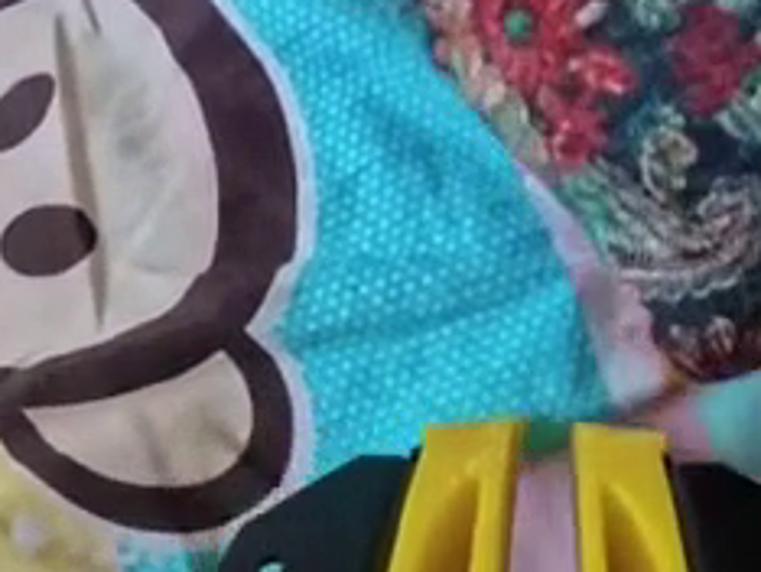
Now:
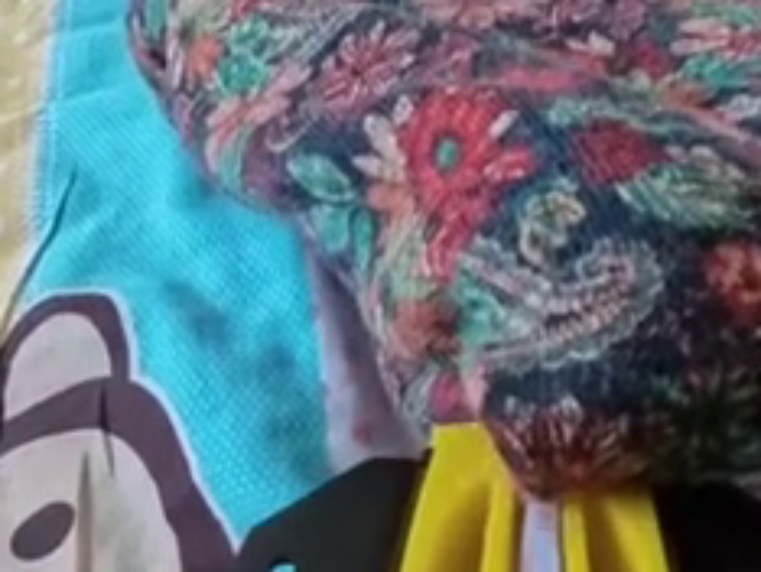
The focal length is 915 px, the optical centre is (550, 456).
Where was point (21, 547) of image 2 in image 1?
out of view
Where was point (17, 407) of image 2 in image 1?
out of view
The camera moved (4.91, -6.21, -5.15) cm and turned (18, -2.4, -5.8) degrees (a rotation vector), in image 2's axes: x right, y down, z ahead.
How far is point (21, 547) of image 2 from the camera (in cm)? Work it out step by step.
Match in image 1: out of view, so can't triangulate
Depth by eye ≈ 29.4 cm
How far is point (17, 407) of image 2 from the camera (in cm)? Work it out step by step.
Match in image 1: out of view, so can't triangulate
Depth by eye ≈ 31.6 cm
